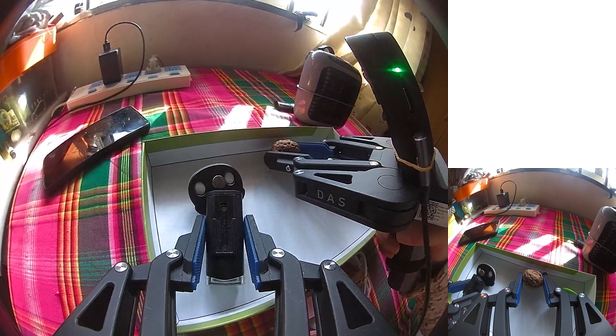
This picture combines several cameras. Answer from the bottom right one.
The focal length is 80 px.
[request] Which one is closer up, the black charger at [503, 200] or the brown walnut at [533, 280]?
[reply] The brown walnut.
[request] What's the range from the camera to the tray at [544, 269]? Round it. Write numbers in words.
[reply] Five inches.
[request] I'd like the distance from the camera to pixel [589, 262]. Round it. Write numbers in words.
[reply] Six inches.
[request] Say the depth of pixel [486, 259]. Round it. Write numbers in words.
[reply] Six inches.
